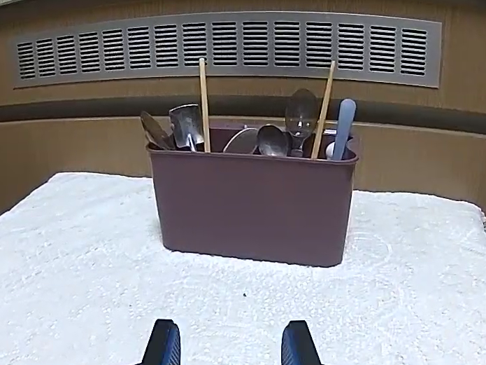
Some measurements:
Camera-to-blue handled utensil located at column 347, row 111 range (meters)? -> 0.380 meters
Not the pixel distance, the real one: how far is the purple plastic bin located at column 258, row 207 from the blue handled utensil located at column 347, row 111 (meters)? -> 0.122 meters
